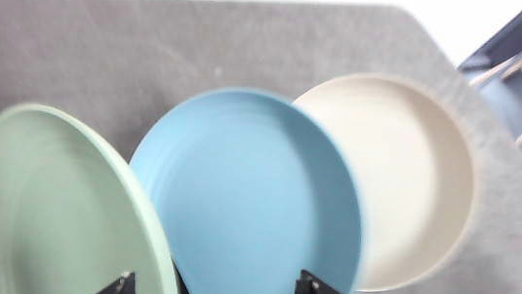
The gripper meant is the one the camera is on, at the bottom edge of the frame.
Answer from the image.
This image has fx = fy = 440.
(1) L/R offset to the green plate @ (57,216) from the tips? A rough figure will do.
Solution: Left by 10 cm.
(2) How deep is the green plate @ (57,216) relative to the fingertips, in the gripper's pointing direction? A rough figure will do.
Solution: About 13 cm.
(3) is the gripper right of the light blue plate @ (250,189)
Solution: No.
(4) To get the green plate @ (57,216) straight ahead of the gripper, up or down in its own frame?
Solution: Down.
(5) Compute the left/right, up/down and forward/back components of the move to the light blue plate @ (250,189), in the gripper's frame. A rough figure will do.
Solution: Right by 2 cm; down by 4 cm; forward by 20 cm.
